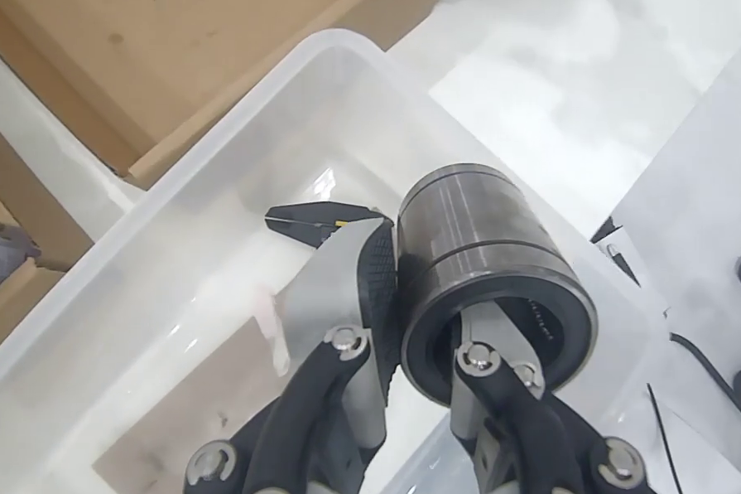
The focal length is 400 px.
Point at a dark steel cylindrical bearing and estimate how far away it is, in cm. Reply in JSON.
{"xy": [488, 265], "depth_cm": 10.4}
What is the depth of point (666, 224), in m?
1.04
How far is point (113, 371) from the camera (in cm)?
21.4
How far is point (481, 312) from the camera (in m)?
0.11
